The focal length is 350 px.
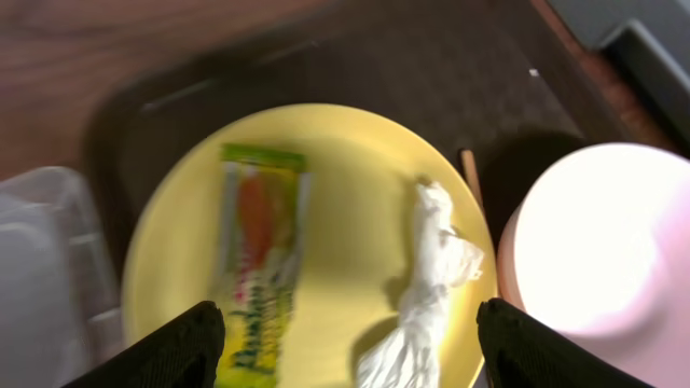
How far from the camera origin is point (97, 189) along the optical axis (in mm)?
204

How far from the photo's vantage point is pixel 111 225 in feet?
0.647

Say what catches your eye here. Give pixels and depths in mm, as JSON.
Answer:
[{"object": "yellow plate", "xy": [345, 163], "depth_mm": 210}, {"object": "crumpled white tissue", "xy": [431, 279], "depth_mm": 173}, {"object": "green-and-yellow snack wrapper", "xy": [259, 269], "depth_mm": 185}]

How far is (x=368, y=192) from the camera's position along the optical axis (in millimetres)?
206

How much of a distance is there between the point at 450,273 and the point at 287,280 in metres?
0.083

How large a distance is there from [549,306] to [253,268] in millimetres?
161

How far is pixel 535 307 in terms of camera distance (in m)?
0.189

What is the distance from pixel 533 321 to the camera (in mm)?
75

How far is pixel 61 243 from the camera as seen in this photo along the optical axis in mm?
193

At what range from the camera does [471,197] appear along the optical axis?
7.33 inches

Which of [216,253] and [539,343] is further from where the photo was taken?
[216,253]

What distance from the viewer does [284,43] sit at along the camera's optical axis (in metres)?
0.232

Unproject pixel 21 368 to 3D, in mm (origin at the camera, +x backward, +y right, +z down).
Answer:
(-172, -162, 86)

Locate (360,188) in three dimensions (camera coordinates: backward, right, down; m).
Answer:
(-0.207, 0.008, -0.004)

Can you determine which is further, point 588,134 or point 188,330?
point 588,134

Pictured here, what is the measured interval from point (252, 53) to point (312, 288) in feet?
0.509

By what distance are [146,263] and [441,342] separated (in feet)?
0.515

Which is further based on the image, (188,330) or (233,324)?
(233,324)
